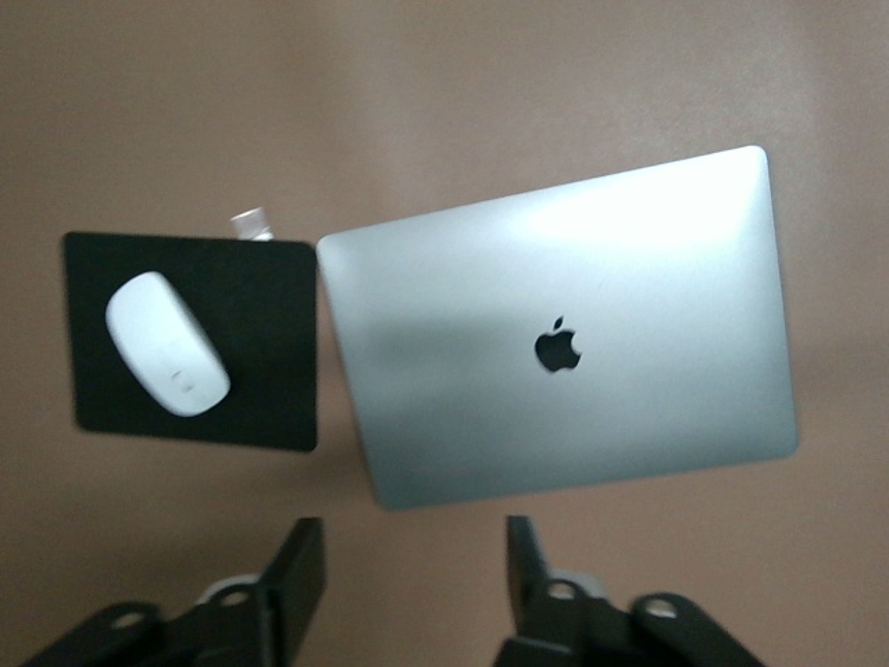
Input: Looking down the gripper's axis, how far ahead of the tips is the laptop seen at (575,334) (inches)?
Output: 8.3 in
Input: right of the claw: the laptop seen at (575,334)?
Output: yes
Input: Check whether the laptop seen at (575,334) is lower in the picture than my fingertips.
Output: no
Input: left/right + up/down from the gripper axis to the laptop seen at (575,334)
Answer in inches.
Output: right: 3.8 in; up: 1.9 in
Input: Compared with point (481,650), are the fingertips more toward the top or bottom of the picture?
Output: top
